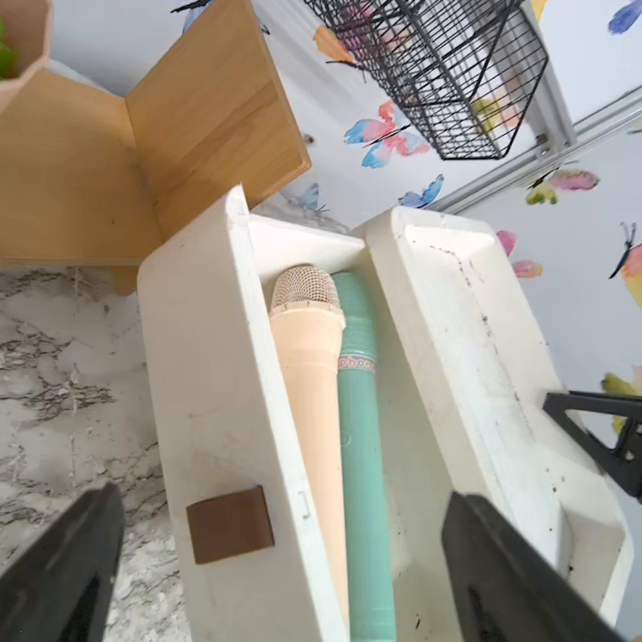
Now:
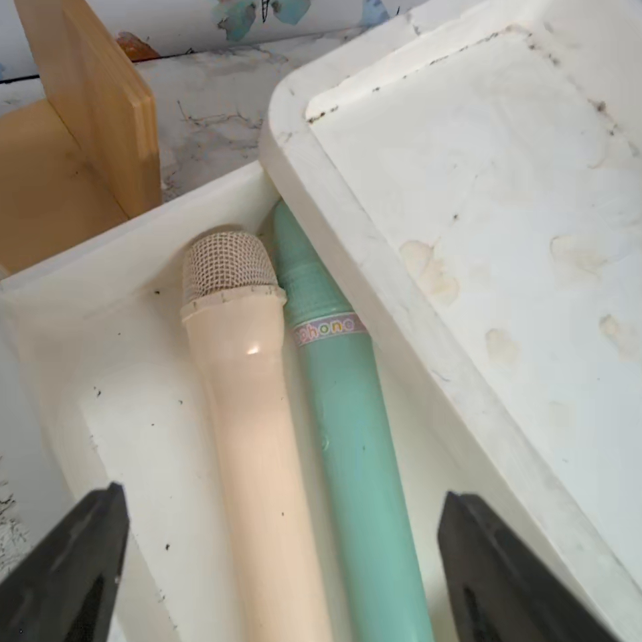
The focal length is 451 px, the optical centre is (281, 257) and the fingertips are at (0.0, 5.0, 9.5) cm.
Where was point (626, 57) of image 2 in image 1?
[503, 298]
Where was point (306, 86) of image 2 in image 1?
[405, 216]
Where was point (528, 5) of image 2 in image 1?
[469, 247]
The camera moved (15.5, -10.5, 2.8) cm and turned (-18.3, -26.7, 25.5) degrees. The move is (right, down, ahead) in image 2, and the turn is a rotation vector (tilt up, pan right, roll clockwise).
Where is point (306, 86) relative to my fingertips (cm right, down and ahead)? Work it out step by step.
Same point in image 1: (405, 216)
Lens distortion: small
Corrected for the turn = (405, 216) rotated by (18.3, 26.7, -25.5) degrees = (629, -109)
Disparity in x = 629 - 306 = 323 px
Pixels from centre = 629 - 281 = 348 px
Depth = (focal length · move right - pixels from centre · move ahead) / disparity = (451 · 15.5 - 348 · 2.8) / 323 = (6990.5 - 974.4) / 323 = 6016.1 / 323 = 18.6 cm
Right of the camera ≈ 1.0 cm
Down from the camera ≈ -6.6 cm
From the fingertips = (right, down, depth) - fingertips = (1.0, -6.6, 18.6) - (0.0, 5.0, 9.5) = (1.0, -11.6, 9.1) cm
Is that point where the fingertips would close? no
